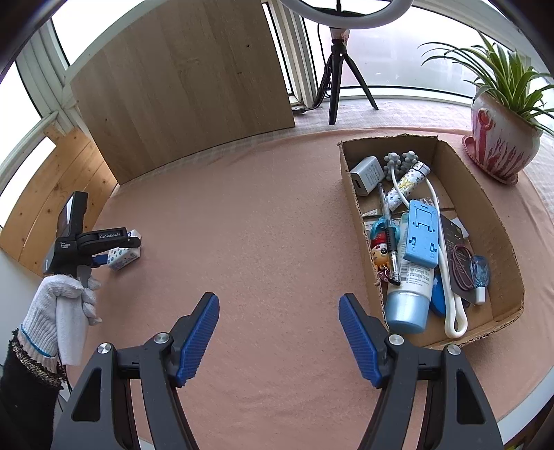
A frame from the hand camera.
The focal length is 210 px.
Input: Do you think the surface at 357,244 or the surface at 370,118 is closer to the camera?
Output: The surface at 357,244 is nearer the lens.
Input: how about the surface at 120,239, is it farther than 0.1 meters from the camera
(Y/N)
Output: Y
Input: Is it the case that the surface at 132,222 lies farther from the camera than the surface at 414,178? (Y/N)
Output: Y
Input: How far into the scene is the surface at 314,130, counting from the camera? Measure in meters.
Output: I'd say 0.398 meters.
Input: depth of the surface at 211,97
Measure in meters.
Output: It's about 0.369 meters away.
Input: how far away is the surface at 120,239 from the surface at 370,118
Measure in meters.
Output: I'd say 0.532 meters.
